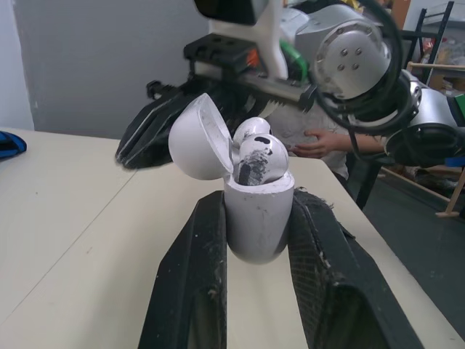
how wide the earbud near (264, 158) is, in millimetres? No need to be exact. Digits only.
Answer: 14
